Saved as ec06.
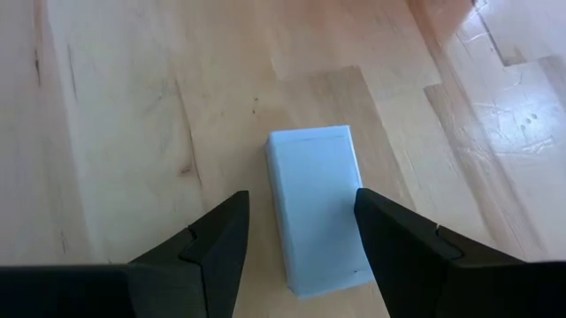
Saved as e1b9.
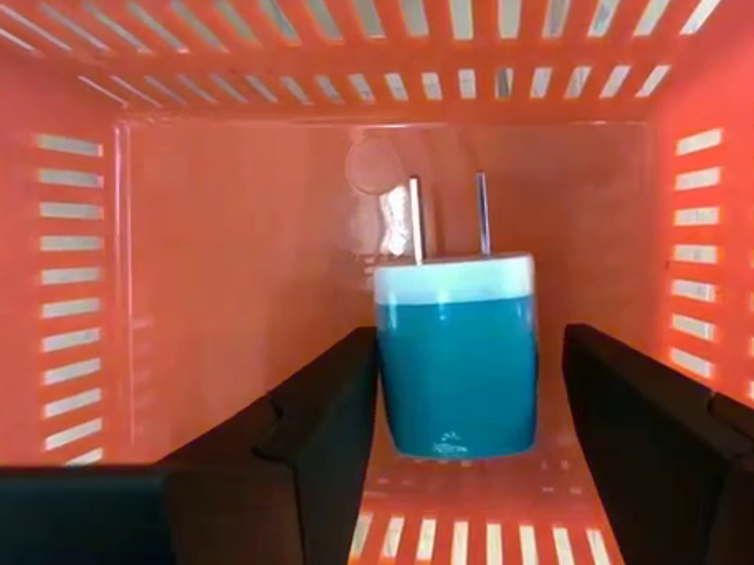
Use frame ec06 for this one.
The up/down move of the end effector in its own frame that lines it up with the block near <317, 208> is 0.2 centimeters up.
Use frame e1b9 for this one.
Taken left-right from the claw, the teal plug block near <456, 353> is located 0.6 centimeters left.
